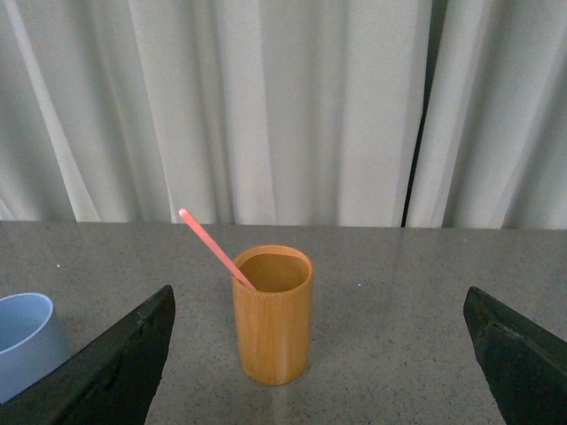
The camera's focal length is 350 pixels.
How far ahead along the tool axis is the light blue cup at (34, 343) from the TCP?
About 13.3 centimeters.

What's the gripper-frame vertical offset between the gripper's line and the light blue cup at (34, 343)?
Down 17.9 centimeters.

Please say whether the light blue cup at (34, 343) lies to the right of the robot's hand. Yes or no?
No.

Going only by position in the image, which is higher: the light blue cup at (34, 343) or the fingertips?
The fingertips.

